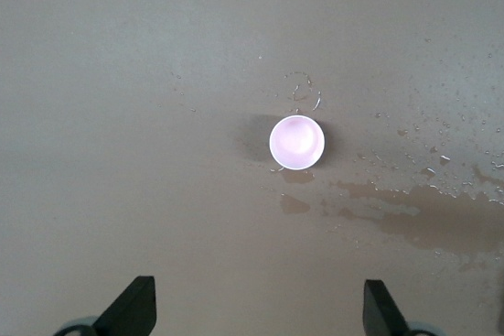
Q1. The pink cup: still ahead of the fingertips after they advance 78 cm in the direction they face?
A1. No.

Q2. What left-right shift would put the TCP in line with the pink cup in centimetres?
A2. Right: 3.1 cm.

